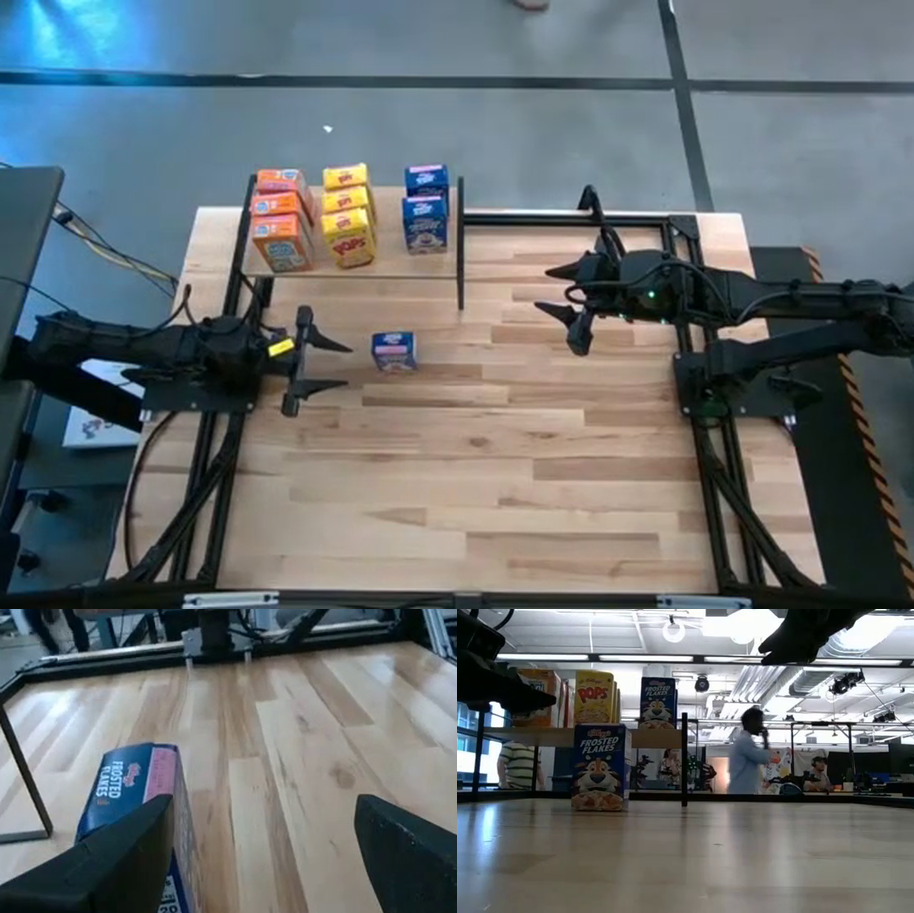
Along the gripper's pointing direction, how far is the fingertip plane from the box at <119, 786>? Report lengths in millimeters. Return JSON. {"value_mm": 59}
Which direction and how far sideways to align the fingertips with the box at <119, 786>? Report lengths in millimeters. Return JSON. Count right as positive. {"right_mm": -61}
